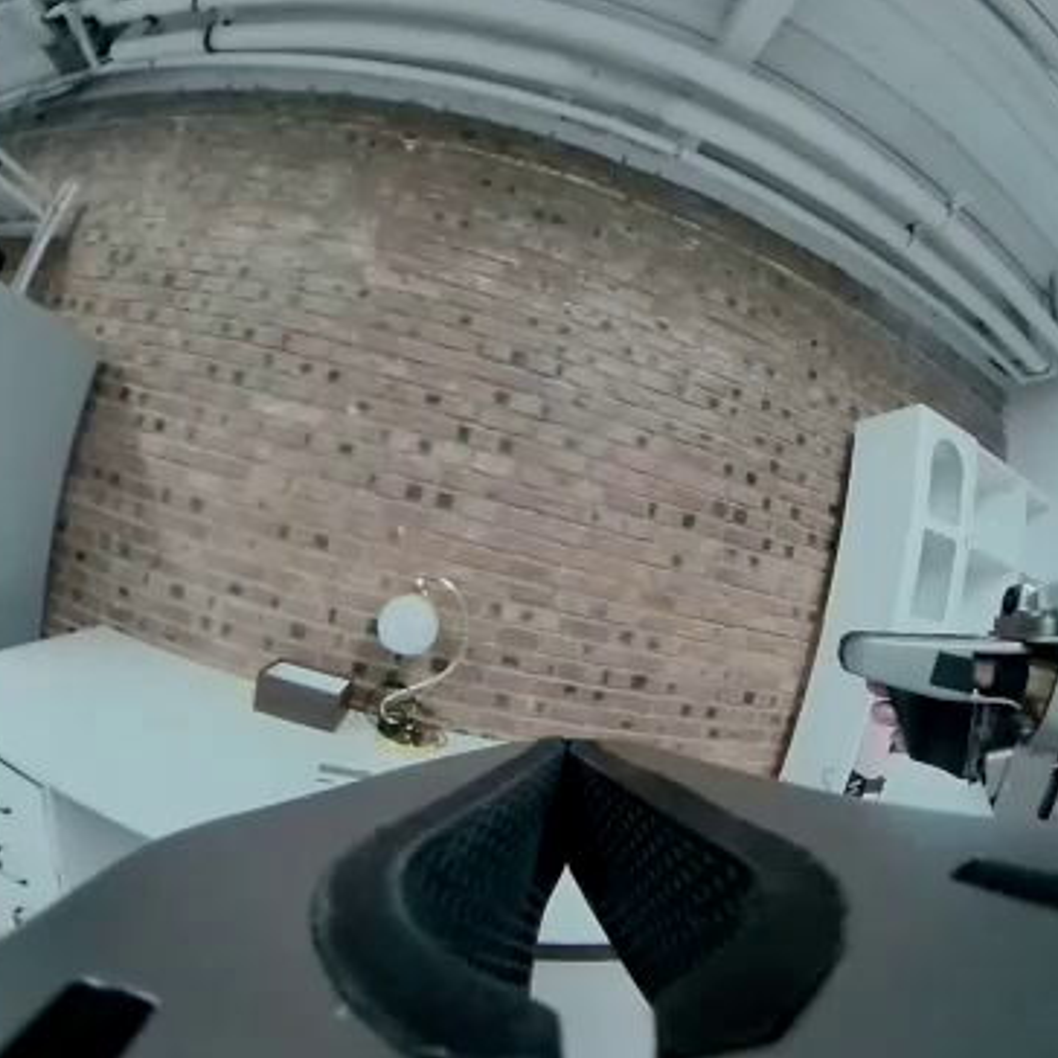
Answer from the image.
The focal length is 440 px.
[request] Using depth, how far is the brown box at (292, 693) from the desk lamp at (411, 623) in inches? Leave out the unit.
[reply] 12.7
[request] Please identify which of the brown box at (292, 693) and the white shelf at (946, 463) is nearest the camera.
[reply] brown box
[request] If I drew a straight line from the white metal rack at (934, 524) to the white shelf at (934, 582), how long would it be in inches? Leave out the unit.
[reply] 7.5
